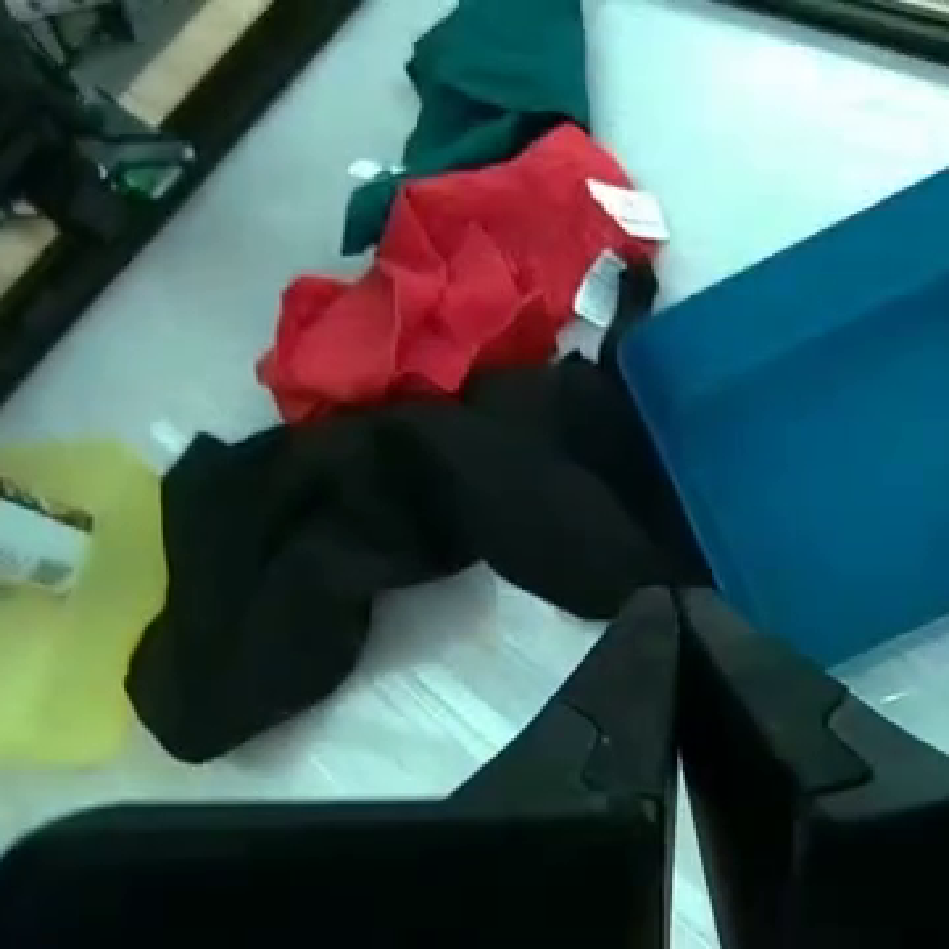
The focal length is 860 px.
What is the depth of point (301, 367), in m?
0.50
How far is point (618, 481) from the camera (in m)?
0.42
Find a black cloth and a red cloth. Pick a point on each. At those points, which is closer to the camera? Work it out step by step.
Black cloth: at (330, 512), depth ~ 44.6 cm
Red cloth: at (499, 233), depth ~ 51.7 cm
Comparison: 44.6 < 51.7
Answer: black cloth
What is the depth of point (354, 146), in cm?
63.8
